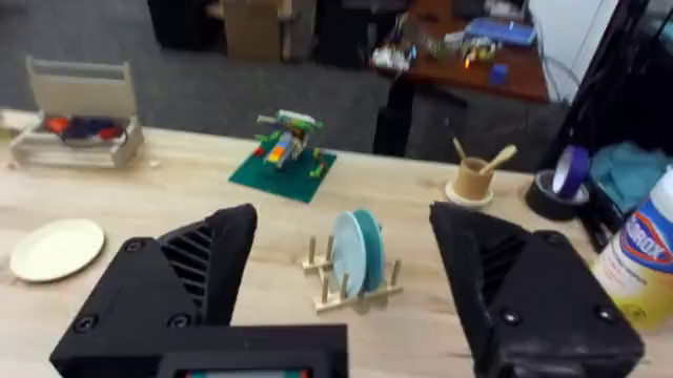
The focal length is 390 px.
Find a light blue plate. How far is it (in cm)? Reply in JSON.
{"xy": [349, 257], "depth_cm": 51.4}
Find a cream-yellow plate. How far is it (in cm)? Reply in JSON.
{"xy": [61, 246], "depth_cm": 56.4}
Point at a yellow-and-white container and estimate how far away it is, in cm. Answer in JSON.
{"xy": [632, 268], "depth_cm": 47.9}
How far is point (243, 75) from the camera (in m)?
3.08
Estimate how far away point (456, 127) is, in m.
2.65
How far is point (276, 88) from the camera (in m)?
2.93
